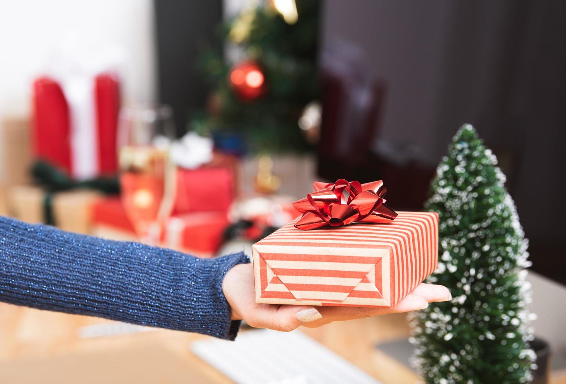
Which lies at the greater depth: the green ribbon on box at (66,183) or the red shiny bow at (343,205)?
It's the green ribbon on box.
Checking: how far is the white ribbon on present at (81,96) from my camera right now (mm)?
About 1802 millimetres.
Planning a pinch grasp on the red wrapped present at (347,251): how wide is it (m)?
I'd put it at 0.103 metres.
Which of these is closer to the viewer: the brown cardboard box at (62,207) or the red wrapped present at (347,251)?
Going with the red wrapped present.
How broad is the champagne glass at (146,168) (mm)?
Roughly 74 millimetres.
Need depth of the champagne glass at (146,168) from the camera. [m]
About 1.279 metres from the camera.
